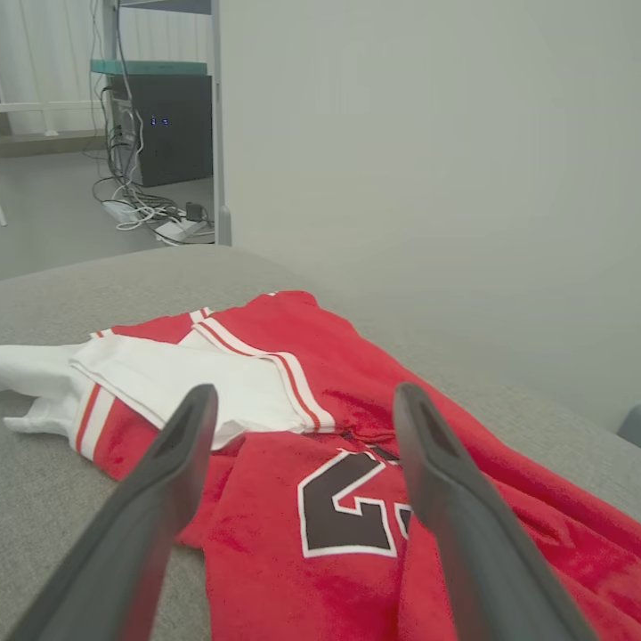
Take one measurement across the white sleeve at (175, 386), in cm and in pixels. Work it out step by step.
Real size ~ 14.2 cm
Opposite edges: (72, 357), (306, 423)
Apparent size = sqrt((306 - 72)**2 + (423 - 357)**2) = 243 px
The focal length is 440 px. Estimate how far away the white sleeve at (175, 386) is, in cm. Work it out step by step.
Distance from the camera = focal length * real size / apparent size = 440 * 14.2 / 243 = 25.7 cm
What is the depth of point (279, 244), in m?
0.96
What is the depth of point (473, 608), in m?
0.06
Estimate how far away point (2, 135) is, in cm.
219.5
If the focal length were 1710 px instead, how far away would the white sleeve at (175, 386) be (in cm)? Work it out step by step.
Distance from the camera = focal length * real size / apparent size = 1710 * 14.2 / 243 = 99.9 cm
